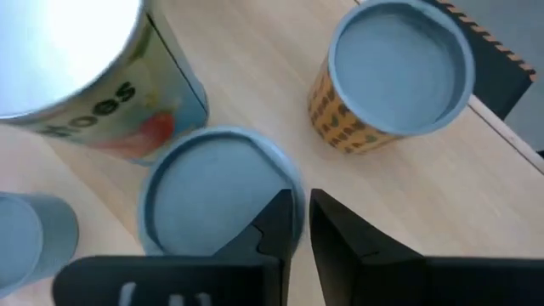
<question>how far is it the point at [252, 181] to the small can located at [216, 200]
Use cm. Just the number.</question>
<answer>1.7</answer>
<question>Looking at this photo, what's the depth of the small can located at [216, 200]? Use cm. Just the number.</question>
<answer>11.1</answer>
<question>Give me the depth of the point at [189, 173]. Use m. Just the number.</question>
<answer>0.113</answer>
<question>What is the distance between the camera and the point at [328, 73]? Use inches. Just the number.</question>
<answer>4.5</answer>
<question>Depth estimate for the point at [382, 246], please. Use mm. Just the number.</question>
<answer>62</answer>
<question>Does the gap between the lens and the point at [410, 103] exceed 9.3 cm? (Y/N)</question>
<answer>Y</answer>
